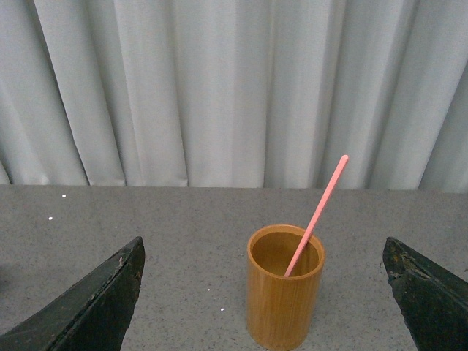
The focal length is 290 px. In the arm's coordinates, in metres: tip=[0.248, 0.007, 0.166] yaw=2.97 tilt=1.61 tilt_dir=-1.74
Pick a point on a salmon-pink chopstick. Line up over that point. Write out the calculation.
Salmon-pink chopstick: at (344, 161)
Where the gripper would land: below the image
Offset right in the image ≈ 0.106 m
Offset up in the image ≈ 0.206 m
Image right, in the arm's axes = (cos(yaw), sin(yaw)) = (cos(2.97), sin(2.97)) = (-0.985, 0.171)
Image up, in the arm's axes = (-sin(yaw), cos(yaw)) = (-0.171, -0.985)
Move = offset right × image right + offset up × image up = 0.106 × (-0.985, 0.171) + 0.206 × (-0.171, -0.985) = (-0.140, -0.185) m
New position = tip + move = (0.248, 0.007) + (-0.140, -0.185) = (0.108, -0.178) m
Length of the move = √((-0.140)² + (-0.185)²) = 0.232 m
Lined up before moving (within 0.02 m)? 0.232 ≥ 0.02, so no
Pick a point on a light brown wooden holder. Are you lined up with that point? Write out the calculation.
Light brown wooden holder: at (280, 301)
Where the gripper would land: below the image
Offset right in the image ≈ 0.033 m
Offset up in the image ≈ 0.126 m
Image right, in the arm's axes = (cos(yaw), sin(yaw)) = (cos(2.97), sin(2.97)) = (-0.985, 0.171)
Image up, in the arm's axes = (-sin(yaw), cos(yaw)) = (-0.171, -0.985)
Move = offset right × image right + offset up × image up = 0.033 × (-0.985, 0.171) + 0.126 × (-0.171, -0.985) = (-0.054, -0.118) m
New position = tip + move = (0.248, 0.007) + (-0.054, -0.118) = (0.194, -0.111) m
Length of the move = √((-0.054)² + (-0.118)²) = 0.130 m
Lined up (within 0.02 m)? 0.130 ≥ 0.02, so no
